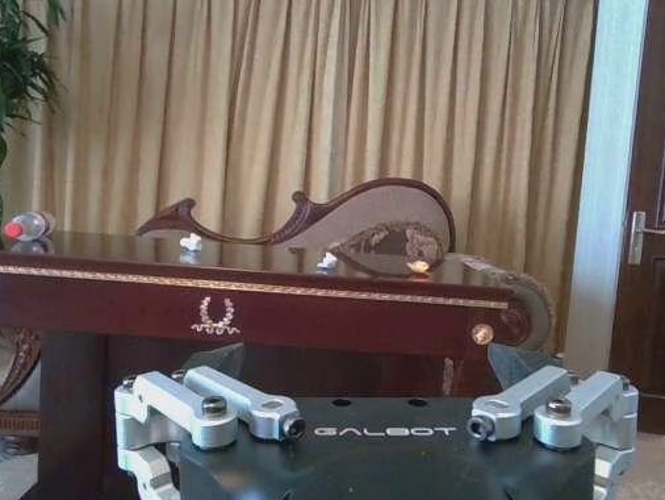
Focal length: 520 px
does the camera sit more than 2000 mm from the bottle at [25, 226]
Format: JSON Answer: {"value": false}
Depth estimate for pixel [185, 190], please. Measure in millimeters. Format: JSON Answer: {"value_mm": 3122}
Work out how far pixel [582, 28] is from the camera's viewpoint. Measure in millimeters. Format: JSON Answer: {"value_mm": 3092}
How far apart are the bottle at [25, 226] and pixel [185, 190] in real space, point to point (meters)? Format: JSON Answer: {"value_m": 2.010}
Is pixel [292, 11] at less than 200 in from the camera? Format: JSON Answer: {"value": true}
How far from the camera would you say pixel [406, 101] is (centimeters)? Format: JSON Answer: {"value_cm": 311.7}
